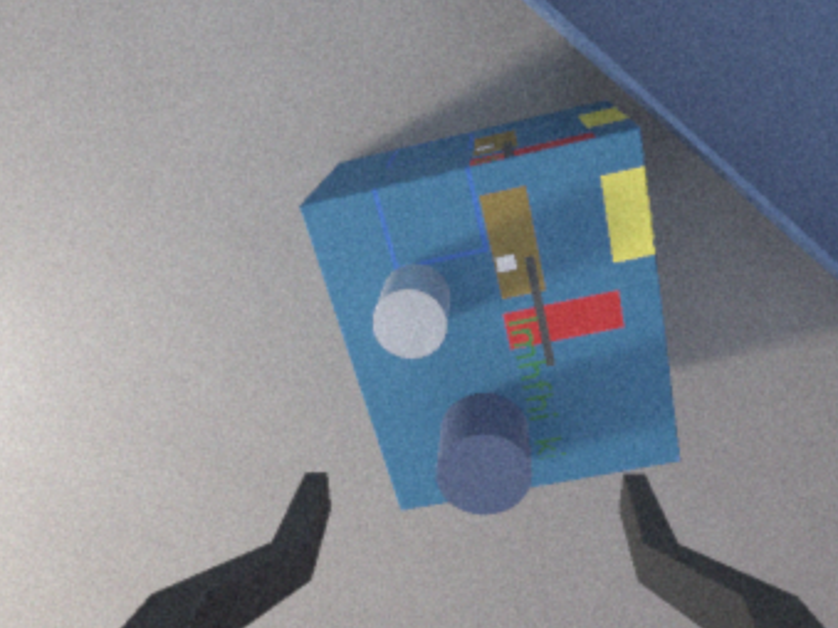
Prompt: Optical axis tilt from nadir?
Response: About 22°.

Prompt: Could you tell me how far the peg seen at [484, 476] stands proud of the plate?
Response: About 1in.

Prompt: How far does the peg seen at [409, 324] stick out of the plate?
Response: About 1in.

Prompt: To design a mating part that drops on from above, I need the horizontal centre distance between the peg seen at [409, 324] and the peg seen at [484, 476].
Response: About 2in.

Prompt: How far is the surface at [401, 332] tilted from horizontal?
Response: About 0°.

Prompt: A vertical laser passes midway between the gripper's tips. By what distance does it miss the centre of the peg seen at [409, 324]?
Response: About 1in.

